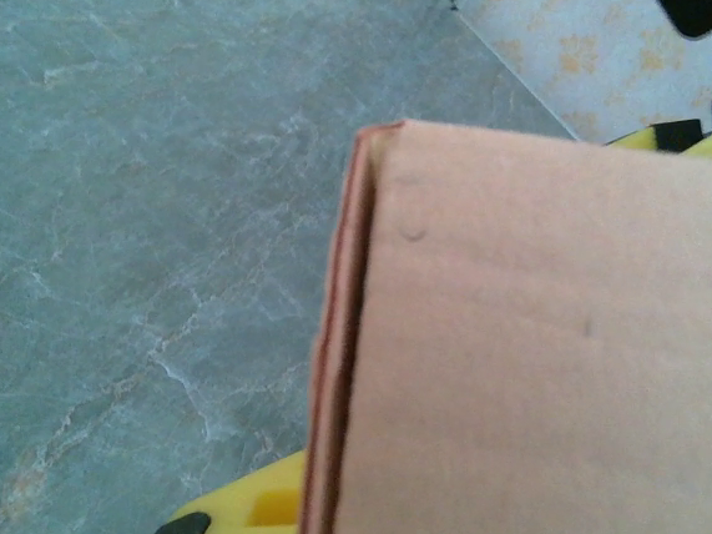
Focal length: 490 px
> Which of point x=119, y=457 or point x=147, y=159 is the shorter distance from the camera? Answer in a sentence.
Point x=119, y=457 is nearer the lens.
> Tell me the distance between point x=6, y=341 and point x=119, y=457. Give it in inches. Tell me briefly.
approx 2.4 inches
> Would you say point x=136, y=135 lies more than 20 inches from where the camera is? Write 1 for yes and 0 for no.
0
